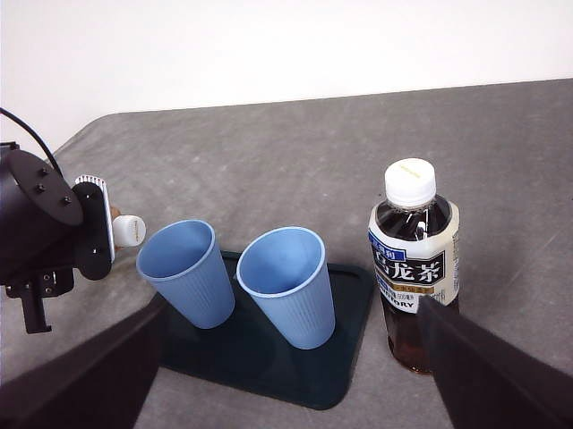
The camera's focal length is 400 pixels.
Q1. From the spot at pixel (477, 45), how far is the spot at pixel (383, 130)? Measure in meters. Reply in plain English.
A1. Taking depth into account, the spot at pixel (477, 45) and the spot at pixel (383, 130) are 0.197 meters apart.

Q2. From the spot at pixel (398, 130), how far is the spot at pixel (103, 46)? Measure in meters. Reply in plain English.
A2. Taking depth into account, the spot at pixel (398, 130) and the spot at pixel (103, 46) are 0.653 meters apart.

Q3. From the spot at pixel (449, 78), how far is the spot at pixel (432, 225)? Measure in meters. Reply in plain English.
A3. Taking depth into account, the spot at pixel (449, 78) and the spot at pixel (432, 225) are 0.532 meters apart.

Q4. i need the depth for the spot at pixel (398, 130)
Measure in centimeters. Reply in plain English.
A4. From where the picture was taken, the spot at pixel (398, 130) is about 65.1 centimeters away.

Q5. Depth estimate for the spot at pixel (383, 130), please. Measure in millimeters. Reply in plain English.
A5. Relative to the camera, the spot at pixel (383, 130) sits at a depth of 661 millimeters.

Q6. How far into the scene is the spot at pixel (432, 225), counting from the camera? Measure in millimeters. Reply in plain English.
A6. From the viewpoint of this photo, the spot at pixel (432, 225) is 257 millimeters away.

